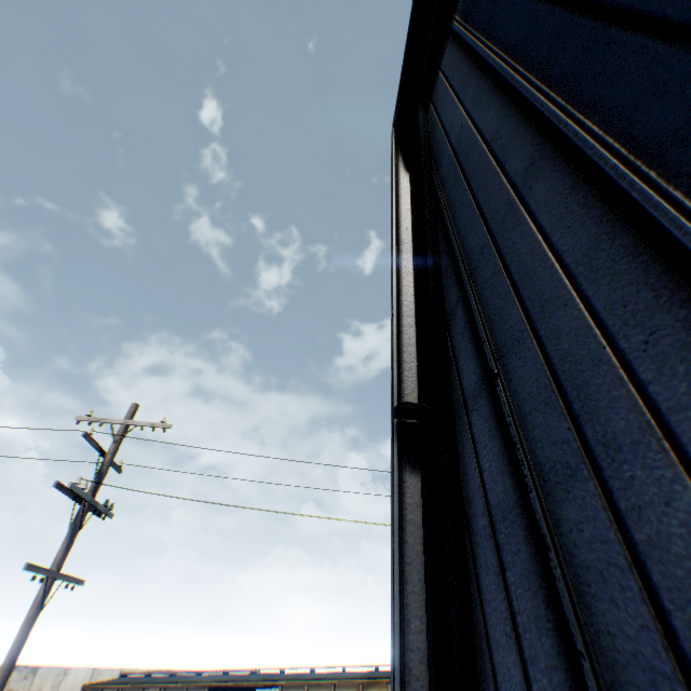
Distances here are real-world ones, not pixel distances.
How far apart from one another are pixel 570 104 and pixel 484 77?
167cm

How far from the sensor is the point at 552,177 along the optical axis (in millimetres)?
2016

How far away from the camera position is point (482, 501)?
7.76ft

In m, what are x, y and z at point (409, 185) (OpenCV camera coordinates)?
(0.96, -2.40, 5.17)

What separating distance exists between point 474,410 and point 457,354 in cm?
60

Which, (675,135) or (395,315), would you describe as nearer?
(675,135)

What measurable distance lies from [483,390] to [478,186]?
1.79 meters

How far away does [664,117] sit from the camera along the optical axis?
136 centimetres

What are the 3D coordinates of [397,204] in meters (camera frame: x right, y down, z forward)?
(0.75, -2.02, 4.95)

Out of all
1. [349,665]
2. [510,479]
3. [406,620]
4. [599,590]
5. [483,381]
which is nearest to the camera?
[599,590]

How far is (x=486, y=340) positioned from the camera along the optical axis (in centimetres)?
256

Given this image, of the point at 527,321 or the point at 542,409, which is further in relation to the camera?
the point at 527,321

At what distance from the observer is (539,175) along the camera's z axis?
84.5 inches

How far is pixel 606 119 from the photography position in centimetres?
166

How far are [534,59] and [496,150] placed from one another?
1.87ft

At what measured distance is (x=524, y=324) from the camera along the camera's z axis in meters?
2.12

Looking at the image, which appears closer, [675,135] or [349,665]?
[675,135]

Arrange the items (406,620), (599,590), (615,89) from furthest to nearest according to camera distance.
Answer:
(406,620) → (615,89) → (599,590)

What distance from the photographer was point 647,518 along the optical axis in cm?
125

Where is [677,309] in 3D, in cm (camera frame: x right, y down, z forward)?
(118, -13, 123)

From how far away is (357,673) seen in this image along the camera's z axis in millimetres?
10844

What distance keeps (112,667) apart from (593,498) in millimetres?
24260

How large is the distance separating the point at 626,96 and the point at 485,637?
3020mm
